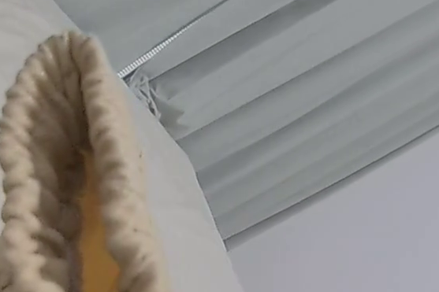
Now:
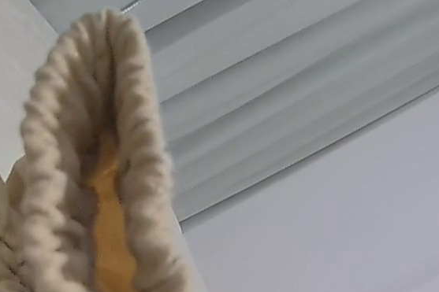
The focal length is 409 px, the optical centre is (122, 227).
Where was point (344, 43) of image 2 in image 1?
[385, 63]
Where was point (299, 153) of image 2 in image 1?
[341, 171]
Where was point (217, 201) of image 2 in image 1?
[261, 220]
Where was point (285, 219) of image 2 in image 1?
[328, 238]
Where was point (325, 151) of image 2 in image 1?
[368, 169]
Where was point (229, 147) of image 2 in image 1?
[273, 167]
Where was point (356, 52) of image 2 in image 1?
[396, 71]
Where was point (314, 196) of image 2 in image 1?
[357, 214]
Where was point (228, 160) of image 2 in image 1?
[271, 180]
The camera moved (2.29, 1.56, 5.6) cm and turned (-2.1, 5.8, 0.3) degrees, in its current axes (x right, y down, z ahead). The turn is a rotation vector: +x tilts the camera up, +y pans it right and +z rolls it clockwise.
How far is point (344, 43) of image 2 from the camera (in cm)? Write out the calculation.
In image 1: (385, 63)
Lens distortion: too large to triangulate
Depth by eye ~ 151.1 cm
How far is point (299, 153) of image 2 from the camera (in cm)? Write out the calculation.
In image 1: (341, 171)
Lens distortion: too large to triangulate
Depth by eye ~ 205.4 cm
